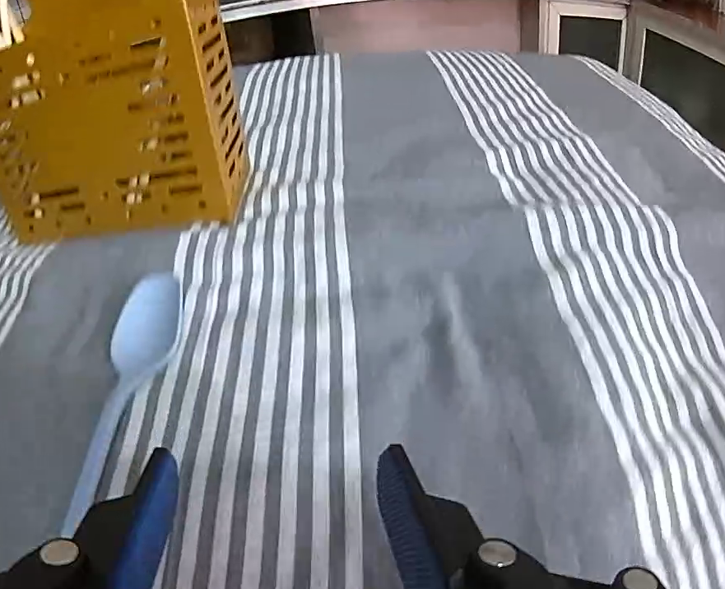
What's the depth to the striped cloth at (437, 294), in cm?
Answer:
21.9
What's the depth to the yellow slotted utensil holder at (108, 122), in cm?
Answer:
23.1
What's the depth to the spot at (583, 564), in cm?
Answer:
12.7
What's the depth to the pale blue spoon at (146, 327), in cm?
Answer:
20.3
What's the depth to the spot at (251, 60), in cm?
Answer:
104.8
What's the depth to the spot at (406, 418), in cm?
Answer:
17.4
